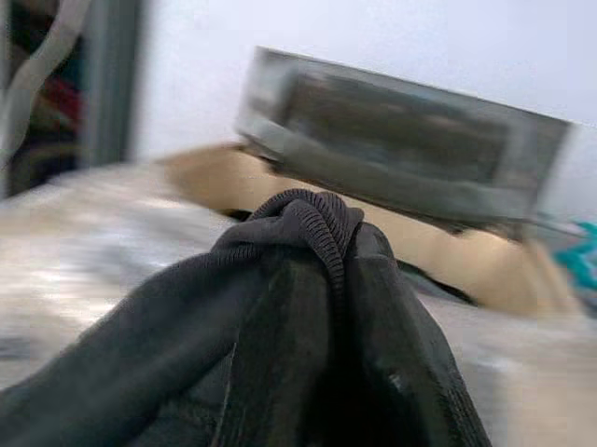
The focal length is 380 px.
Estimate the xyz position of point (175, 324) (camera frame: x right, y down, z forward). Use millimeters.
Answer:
(-29, 26, 91)

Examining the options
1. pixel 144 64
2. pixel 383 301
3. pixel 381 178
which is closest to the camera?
pixel 383 301

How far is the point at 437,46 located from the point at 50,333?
0.633 metres

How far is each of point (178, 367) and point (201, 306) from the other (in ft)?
0.047

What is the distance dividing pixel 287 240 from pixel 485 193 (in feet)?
1.520

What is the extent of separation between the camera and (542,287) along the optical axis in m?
0.418

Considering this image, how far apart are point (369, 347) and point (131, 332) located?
0.202ft

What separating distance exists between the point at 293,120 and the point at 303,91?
0.042 meters

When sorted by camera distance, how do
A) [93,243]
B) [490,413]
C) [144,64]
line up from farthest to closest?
[144,64], [93,243], [490,413]

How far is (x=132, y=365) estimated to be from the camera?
0.284ft

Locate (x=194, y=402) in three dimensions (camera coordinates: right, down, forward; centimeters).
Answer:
(-2.3, 4.1, 8.4)

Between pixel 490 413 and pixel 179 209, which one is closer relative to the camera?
pixel 490 413

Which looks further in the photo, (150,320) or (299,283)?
(150,320)

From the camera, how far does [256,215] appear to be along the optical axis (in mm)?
114

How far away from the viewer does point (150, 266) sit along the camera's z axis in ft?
0.765

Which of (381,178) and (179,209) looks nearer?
(179,209)

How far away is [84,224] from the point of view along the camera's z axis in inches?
10.26

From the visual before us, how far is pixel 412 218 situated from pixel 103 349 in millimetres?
468

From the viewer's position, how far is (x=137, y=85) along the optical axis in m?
0.805

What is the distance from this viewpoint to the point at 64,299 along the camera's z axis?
22.7 centimetres

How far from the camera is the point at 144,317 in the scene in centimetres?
9.4

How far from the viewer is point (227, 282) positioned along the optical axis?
9.2 centimetres

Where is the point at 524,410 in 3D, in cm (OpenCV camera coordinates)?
(11.9, 10.0, 19.5)
